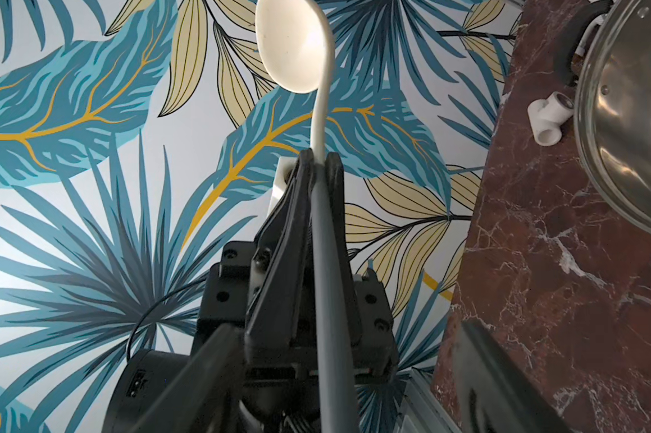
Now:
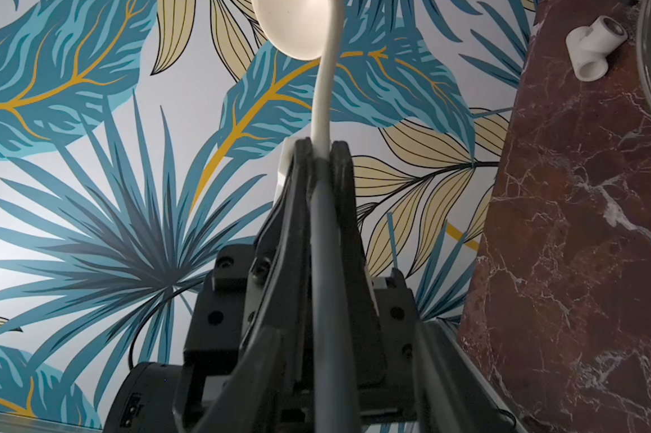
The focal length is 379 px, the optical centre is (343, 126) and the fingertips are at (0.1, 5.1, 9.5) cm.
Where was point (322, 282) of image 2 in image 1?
[321, 254]
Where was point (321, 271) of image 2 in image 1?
[320, 246]
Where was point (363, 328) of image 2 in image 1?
[349, 300]
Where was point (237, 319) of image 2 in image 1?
[242, 296]
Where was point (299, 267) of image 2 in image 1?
[300, 245]
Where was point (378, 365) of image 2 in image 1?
[357, 331]
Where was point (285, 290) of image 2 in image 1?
[288, 263]
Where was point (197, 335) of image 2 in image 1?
[208, 309]
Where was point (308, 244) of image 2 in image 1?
[309, 226]
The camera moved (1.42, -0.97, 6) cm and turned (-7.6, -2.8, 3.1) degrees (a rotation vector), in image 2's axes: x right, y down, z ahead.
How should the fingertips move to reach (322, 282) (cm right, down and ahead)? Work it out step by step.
In image 1: (321, 254)
Lens distortion: small
Corrected for the turn = (321, 254) rotated by (7.6, 2.8, -3.1) degrees = (345, 200)
Shift in y = 200 - 282 = -82 px
Pixels from centre = 200 - 126 = 74 px
Depth = (focal length * move down - pixels from centre * move ahead) / shift = (379 * (-0.97) - 74 * 6) / (-82) = (-367.63 - 444) / (-82) = -811.63 / (-82) = 9.9 cm
Right of the camera ~ -0.6 cm
Down from the camera ~ 3.8 cm
Offset = (right, down, depth) - fingertips = (-0.6, 3.8, 9.9) - (0.1, 5.1, 9.5) = (-0.7, -1.3, 0.4) cm
Would the fingertips close on that exact spot? maybe
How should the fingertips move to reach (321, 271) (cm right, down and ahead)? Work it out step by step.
In image 1: (320, 246)
Lens distortion: small
Corrected for the turn = (320, 246) rotated by (7.6, 2.8, -3.1) degrees = (344, 193)
Shift in y = 193 - 271 = -78 px
Pixels from centre = 193 - 126 = 67 px
Depth = (focal length * move down - pixels from centre * move ahead) / shift = (379 * (-0.97) - 67 * 6) / (-78) = (-367.63 - 402) / (-78) = -769.63 / (-78) = 9.9 cm
Right of the camera ~ -0.6 cm
Down from the camera ~ 3.5 cm
Offset = (right, down, depth) - fingertips = (-0.6, 3.5, 9.9) - (0.1, 5.1, 9.5) = (-0.7, -1.6, 0.4) cm
Would the fingertips close on that exact spot? maybe
